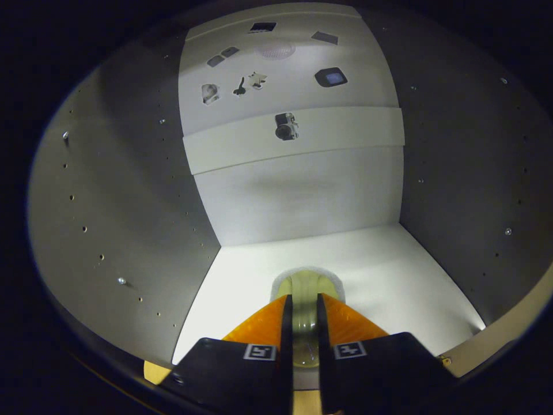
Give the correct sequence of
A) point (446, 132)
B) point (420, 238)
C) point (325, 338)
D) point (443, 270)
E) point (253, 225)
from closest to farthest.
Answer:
point (325, 338) → point (446, 132) → point (443, 270) → point (420, 238) → point (253, 225)

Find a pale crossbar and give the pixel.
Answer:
[345,135]

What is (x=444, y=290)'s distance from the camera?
0.132m

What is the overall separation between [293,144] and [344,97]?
11.3cm

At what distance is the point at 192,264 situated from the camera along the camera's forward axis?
238 millimetres

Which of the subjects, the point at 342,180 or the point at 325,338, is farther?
the point at 342,180

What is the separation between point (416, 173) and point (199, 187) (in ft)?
1.107

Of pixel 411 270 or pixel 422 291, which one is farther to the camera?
pixel 411 270

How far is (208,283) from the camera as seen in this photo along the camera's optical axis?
0.805 ft

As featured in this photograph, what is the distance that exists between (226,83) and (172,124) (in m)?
0.106

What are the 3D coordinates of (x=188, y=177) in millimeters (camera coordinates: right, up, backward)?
(-140, 54, -274)

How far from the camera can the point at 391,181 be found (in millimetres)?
262

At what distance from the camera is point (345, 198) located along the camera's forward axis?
284 millimetres

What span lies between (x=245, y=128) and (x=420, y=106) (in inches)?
9.57

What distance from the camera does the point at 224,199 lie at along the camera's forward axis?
0.989ft

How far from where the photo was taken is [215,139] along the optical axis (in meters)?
0.257

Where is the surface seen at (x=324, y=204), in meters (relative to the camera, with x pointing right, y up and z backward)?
(0.076, 0.005, -0.292)

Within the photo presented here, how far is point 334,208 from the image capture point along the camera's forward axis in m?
0.294
